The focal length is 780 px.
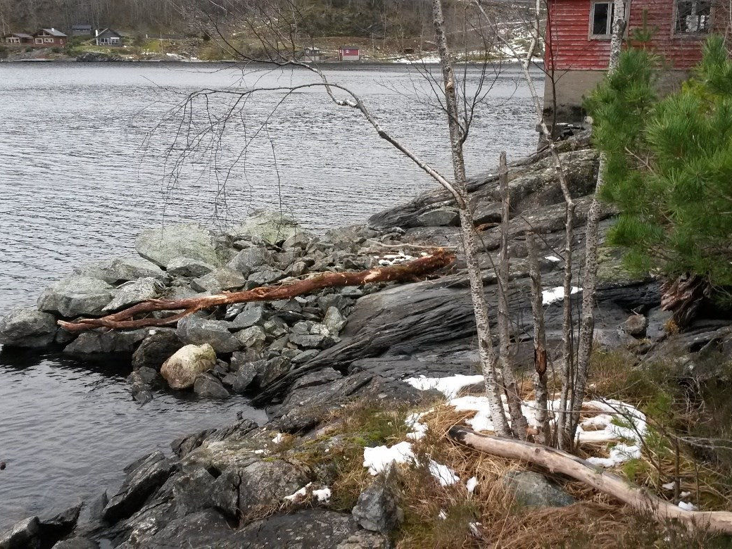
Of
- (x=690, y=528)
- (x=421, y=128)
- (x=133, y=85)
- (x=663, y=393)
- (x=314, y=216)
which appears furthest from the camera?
(x=133, y=85)

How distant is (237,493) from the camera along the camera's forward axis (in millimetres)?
7331

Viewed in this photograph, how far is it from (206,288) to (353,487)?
36.6 feet

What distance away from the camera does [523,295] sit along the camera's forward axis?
517 inches

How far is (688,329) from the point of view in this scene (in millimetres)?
9882

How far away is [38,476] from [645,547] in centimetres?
878

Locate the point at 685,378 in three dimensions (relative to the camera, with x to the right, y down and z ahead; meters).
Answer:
(3.14, 1.02, 7.58)

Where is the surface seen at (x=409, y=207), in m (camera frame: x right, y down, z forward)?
(1.40, -2.15, 25.16)

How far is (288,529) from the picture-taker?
21.9 ft

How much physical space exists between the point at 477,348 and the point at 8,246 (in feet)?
55.9

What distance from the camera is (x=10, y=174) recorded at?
3431 cm

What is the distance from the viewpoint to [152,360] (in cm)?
1490

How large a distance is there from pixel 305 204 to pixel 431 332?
16539 mm

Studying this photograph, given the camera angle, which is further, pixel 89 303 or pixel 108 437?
pixel 89 303

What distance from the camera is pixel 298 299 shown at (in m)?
16.3

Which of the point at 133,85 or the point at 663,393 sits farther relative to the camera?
the point at 133,85

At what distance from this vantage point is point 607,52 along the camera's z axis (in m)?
31.8

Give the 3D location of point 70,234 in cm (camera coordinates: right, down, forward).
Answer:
(-932, -128, 2485)

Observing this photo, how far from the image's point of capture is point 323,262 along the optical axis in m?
18.4

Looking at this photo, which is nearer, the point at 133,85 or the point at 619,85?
the point at 619,85

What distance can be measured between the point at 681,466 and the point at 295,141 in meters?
38.3

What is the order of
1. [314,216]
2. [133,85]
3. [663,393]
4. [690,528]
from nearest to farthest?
[690,528]
[663,393]
[314,216]
[133,85]

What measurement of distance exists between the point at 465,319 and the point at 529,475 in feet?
22.0
